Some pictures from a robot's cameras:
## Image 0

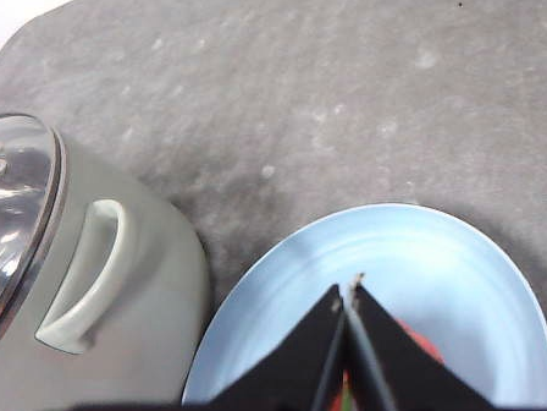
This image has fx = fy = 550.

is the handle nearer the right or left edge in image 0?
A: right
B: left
B
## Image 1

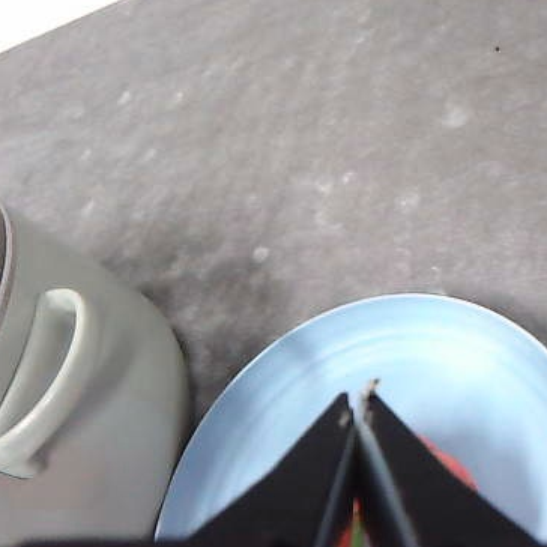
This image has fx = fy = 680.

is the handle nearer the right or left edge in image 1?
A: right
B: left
B
